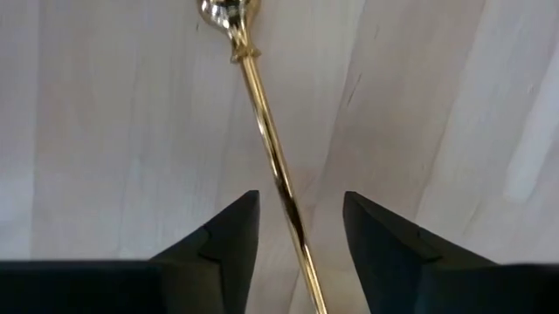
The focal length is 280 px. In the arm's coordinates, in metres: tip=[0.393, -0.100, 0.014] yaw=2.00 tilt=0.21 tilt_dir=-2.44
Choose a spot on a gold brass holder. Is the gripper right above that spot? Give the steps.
Gold brass holder: pixel (228, 14)
Spot straight below the gripper: (303, 186)
Offset right in the image: about -0.033 m
Offset up in the image: about 0.075 m
Image right, in the arm's axes = (cos(yaw), sin(yaw)) = (cos(2.00), sin(2.00)) = (-0.416, 0.909)
Image up, in the arm's axes = (-sin(yaw), cos(yaw)) = (-0.909, -0.416)
Move = offset right * image right + offset up * image up = -0.033 * (-0.416, 0.909) + 0.075 * (-0.909, -0.416) = (-0.054, -0.061) m
Goal = tip + move = (0.393, -0.100) + (-0.054, -0.061) = (0.339, -0.161) m
Distance to move = sqrt((-0.054)^2 + (-0.061)^2) = 0.081 m
Lined up (within 0.02 m)? 0.081 >= 0.02, so no
